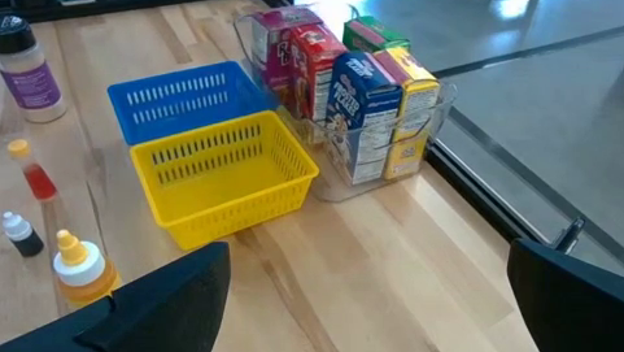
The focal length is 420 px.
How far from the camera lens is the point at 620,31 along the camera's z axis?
9.527 feet

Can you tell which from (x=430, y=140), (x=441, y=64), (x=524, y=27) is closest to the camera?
(x=430, y=140)

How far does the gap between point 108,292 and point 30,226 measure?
0.462 ft

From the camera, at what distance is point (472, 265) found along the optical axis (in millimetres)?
403

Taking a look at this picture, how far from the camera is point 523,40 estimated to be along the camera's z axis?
2.71 meters

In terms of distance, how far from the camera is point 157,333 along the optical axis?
0.07 m

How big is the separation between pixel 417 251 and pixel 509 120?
190.9 centimetres

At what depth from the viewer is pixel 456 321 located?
1.180ft

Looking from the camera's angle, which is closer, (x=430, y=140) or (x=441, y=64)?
(x=430, y=140)

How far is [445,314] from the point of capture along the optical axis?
1.193 ft

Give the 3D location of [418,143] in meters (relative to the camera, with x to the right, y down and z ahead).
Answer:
(0.116, -0.035, 0.454)

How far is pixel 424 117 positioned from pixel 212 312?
0.37 metres

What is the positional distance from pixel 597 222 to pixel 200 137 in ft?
5.63

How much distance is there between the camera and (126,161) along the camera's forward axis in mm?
486

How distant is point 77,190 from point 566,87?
2570mm

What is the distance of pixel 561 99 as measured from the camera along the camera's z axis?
2225 millimetres

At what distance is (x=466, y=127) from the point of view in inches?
78.86

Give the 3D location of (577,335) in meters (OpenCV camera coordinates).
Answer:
(0.052, 0.031, 0.078)

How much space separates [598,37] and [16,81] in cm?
339.4

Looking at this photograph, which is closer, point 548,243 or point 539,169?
point 548,243

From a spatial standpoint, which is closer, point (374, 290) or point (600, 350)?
point (600, 350)

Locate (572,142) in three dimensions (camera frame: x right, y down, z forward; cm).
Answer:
(126.6, -16.5, 196.5)

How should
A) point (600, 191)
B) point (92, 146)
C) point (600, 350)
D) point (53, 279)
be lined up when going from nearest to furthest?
point (600, 350) → point (53, 279) → point (92, 146) → point (600, 191)
